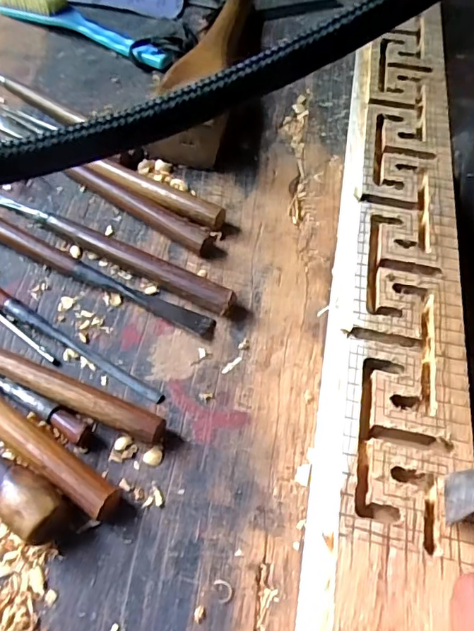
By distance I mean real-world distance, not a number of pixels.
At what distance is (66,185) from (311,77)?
277 mm

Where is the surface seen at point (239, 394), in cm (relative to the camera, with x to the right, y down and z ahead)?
(0.1, 5.0, 31.9)

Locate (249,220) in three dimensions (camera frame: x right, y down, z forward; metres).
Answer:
(0.010, -0.076, 0.399)

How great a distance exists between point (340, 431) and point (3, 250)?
0.914 ft

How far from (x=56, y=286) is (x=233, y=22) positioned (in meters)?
0.355

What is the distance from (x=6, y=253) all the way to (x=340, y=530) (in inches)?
11.85

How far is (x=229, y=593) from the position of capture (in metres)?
0.259

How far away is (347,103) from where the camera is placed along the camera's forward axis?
0.492 meters

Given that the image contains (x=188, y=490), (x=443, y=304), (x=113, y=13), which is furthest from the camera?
(x=113, y=13)

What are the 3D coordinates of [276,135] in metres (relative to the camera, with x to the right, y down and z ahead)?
(0.037, -0.168, 0.463)

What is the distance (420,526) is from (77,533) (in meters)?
0.180

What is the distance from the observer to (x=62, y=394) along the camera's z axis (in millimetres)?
299

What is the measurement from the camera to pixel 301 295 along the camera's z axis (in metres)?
0.363

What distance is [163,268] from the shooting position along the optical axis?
0.352 m

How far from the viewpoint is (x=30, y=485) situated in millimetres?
262

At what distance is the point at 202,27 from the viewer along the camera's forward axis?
22.10 inches

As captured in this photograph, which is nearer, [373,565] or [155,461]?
[373,565]

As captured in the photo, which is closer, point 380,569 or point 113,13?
point 380,569

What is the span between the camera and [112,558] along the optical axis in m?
0.267

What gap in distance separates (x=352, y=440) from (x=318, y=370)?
0.064 meters

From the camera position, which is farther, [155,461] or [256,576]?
[155,461]

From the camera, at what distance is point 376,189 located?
381 millimetres

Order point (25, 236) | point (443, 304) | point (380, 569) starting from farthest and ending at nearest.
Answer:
point (25, 236)
point (443, 304)
point (380, 569)
